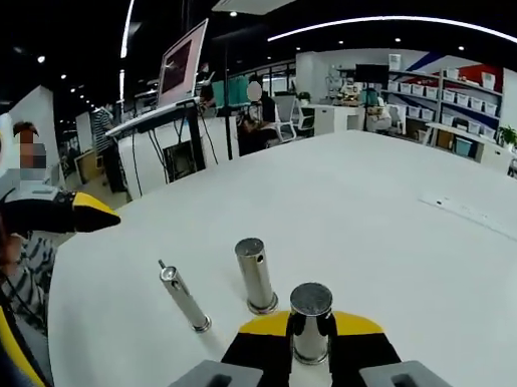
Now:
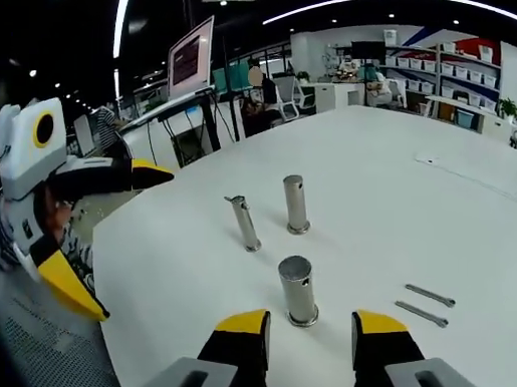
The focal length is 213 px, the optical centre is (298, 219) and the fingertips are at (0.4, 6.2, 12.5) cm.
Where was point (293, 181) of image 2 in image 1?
[252, 252]
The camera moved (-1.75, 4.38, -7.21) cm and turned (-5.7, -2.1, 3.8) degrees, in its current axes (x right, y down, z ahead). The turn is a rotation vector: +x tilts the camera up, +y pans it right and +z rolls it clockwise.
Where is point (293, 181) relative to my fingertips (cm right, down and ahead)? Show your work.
In image 1: (252, 252)
Lens distortion: small
Corrected for the turn = (252, 252) rotated by (5.7, 2.1, -3.8) degrees = (262, 233)
Shift in y = 233 − 181 = 52 px
Pixels from centre = 233 − 219 = 14 px
Depth = (focal length × move down − pixels from centre × move ahead) ÷ shift = (213 × 4.38 − 14 × (-7.21)) ÷ 52 = (932.94 − (-100.94)) ÷ 52 = 1033.88 ÷ 52 = 19.9 cm
Right of the camera = (x − centre x) × depth ÷ focal length = (293 − 298) × 19.9 ÷ 213 = -0.5 cm
Down from the camera = (y − centre y) × depth ÷ focal length = (181 − 219) × 19.9 ÷ 213 = -3.6 cm
Offset = (right, down, depth) − fingertips = (-0.5, -3.6, 19.9) − (0.4, 6.2, 12.5) = (-0.9, -9.8, 7.4) cm
If I closed now, would that point be between the fingertips? no
